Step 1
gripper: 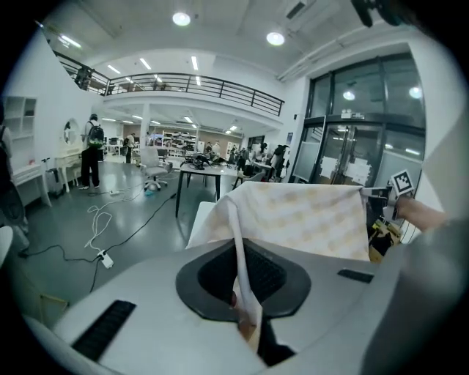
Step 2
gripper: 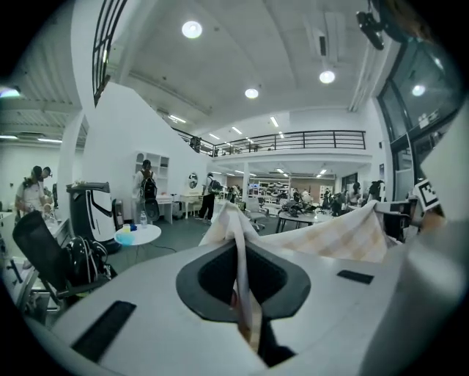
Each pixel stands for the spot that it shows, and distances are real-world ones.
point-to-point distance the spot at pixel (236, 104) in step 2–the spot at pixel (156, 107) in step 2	485 centimeters
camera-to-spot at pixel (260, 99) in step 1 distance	377 centimeters
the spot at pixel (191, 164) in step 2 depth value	384 centimeters
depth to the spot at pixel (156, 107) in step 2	489 centimeters
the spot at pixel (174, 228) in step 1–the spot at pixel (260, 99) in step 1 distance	507 centimeters
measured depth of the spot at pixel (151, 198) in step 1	180 centimeters
